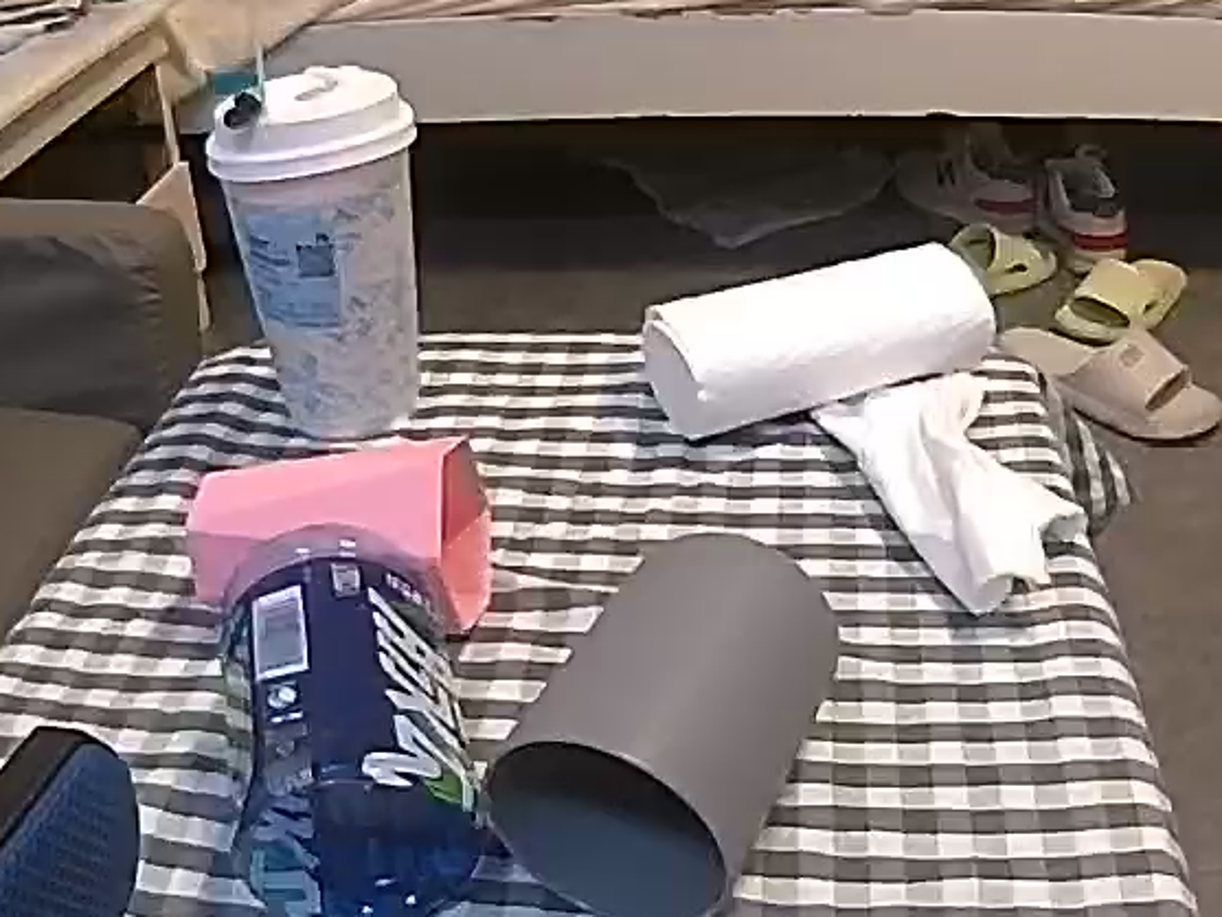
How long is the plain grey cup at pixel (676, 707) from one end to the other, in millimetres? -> ~116 mm
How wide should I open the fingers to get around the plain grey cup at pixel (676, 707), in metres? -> ~0.067 m
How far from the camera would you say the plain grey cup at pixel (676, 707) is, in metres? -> ~0.339 m
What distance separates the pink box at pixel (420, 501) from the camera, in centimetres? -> ~43.4 cm
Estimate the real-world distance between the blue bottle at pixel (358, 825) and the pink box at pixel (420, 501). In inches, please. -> ~5.2 in
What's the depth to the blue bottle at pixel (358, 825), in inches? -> ~12.8 in
